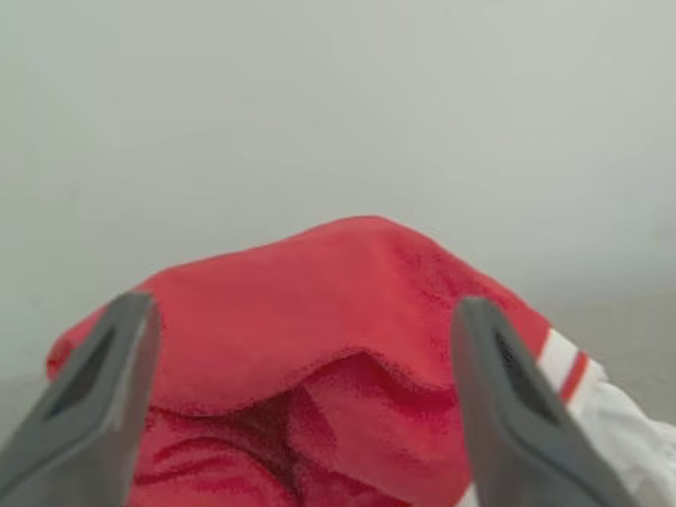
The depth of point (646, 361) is 44.9 centimeters.
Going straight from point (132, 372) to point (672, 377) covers 40.9 centimeters.
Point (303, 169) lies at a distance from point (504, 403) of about 56.9 centimeters.
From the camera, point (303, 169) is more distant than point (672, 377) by 21.4 centimeters.
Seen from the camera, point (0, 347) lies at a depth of 60.4 centimeters.
